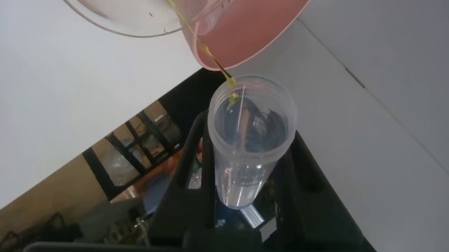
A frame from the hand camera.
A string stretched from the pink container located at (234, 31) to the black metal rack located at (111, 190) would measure 80.2 cm.
